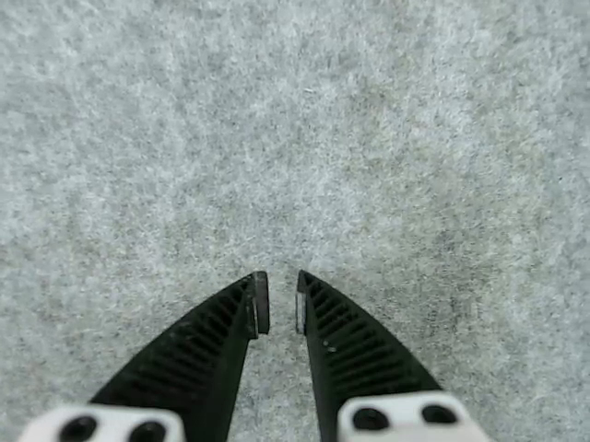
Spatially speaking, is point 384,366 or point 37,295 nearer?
point 384,366

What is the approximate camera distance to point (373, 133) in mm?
147

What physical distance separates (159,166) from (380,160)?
0.077 metres

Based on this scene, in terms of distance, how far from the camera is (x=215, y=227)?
0.493 feet

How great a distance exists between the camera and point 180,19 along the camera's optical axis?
137mm

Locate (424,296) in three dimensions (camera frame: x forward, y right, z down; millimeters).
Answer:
(160, 53, 30)

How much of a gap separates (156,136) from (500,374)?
6.30 inches

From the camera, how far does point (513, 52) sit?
0.145 m

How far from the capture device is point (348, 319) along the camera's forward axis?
111 millimetres

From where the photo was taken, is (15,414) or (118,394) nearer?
(118,394)

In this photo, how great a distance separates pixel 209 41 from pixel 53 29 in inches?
1.97

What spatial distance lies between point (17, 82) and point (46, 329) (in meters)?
0.087

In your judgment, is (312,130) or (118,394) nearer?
(118,394)

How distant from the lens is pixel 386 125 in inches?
5.78

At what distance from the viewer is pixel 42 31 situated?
0.135m

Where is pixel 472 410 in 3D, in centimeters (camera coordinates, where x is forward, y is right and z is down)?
(17.0, 7.6, 7.8)

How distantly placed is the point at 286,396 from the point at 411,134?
0.360 feet

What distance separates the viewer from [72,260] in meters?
0.150

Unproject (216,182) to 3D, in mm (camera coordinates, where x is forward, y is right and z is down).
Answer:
(147, -24, -12)

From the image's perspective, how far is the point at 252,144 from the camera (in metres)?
0.145

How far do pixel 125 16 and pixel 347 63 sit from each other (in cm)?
7.4
